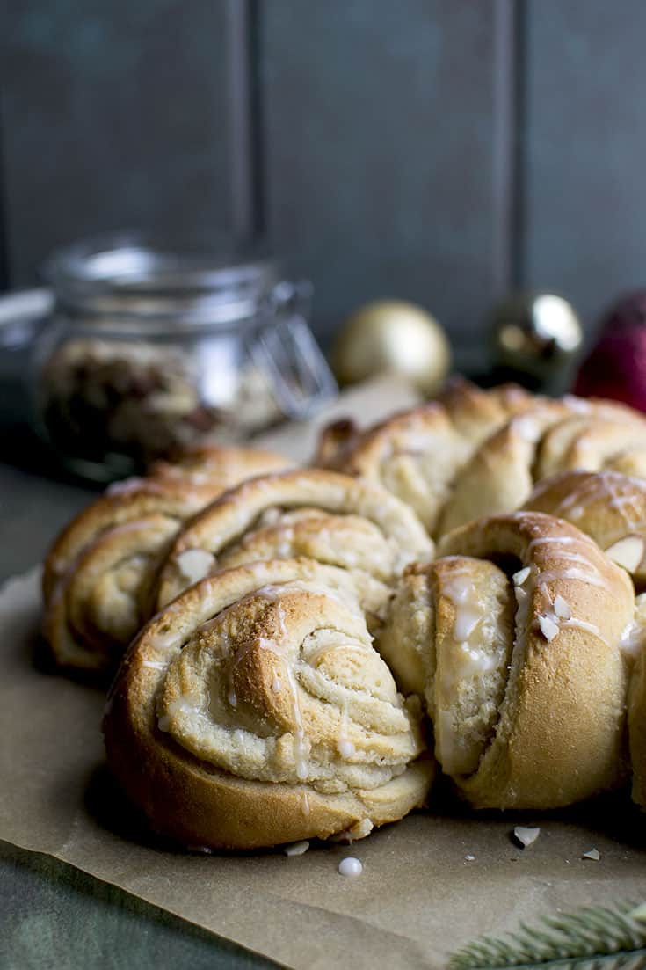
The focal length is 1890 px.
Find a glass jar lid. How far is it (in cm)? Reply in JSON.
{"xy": [159, 282], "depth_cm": 67.0}
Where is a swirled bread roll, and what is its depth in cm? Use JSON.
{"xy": [264, 714], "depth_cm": 44.8}
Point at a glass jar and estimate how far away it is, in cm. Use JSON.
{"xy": [168, 354], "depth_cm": 66.7}
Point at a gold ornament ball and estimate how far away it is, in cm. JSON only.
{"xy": [392, 346], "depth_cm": 76.2}
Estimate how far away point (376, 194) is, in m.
0.862
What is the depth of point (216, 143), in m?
0.848
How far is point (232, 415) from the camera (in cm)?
67.5
